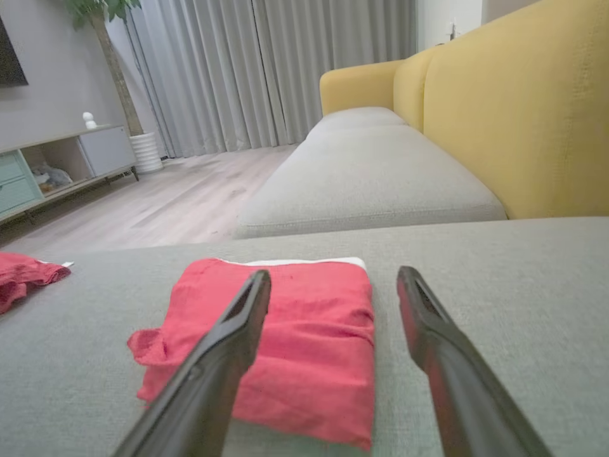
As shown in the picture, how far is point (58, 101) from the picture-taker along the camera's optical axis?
8.989 feet

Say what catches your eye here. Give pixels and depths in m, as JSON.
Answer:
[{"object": "folded garment", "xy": [297, 342], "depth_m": 0.190}, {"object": "yellow backrest", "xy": [557, 107], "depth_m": 0.464}]

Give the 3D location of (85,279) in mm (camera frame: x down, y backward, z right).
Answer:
(68, -427, -287)

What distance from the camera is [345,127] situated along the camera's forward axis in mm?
1654

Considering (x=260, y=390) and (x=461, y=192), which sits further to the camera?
(x=461, y=192)

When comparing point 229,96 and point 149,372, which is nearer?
point 149,372

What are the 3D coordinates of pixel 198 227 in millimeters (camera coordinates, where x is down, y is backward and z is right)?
(-1, -1670, -540)

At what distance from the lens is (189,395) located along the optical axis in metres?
0.063

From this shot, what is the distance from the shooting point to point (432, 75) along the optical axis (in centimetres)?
128.2

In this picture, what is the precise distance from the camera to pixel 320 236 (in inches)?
17.18

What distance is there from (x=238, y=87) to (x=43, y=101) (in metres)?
1.767

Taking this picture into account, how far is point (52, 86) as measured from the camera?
2.708 meters

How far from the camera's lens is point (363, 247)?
14.92 inches

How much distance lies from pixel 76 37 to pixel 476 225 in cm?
379.3

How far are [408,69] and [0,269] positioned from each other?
1.972 m

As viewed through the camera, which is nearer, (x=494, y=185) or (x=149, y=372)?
(x=149, y=372)

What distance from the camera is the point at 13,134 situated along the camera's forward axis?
2.368 m

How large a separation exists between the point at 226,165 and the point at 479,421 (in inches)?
128.81
